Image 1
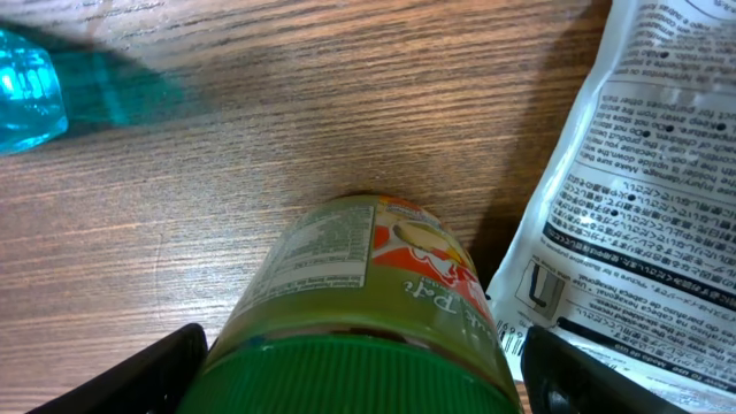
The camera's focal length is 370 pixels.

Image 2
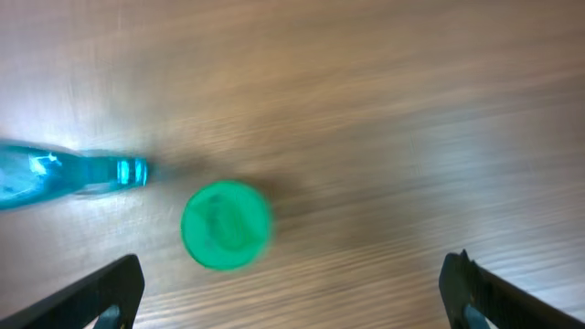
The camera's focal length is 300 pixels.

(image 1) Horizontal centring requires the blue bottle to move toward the right.
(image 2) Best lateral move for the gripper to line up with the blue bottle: left.
